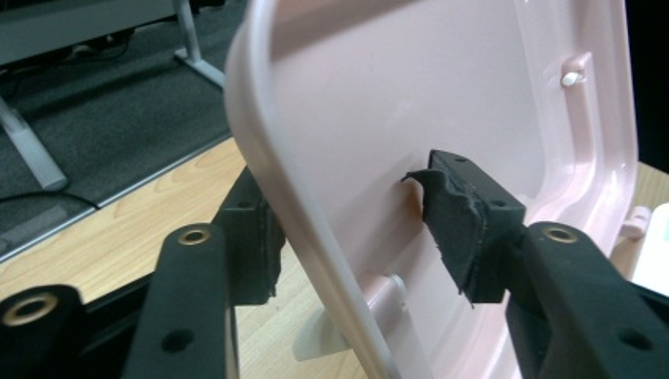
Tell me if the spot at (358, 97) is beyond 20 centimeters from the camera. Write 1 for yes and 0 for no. 0
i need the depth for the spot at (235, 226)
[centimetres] Around 8.2 centimeters
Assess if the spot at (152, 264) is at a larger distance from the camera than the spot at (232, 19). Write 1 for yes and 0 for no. 0
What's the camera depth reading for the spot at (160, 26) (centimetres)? Around 197.5 centimeters
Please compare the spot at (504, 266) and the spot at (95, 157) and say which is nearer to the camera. The spot at (504, 266)
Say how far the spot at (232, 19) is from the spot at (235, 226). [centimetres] Around 238.9 centimeters
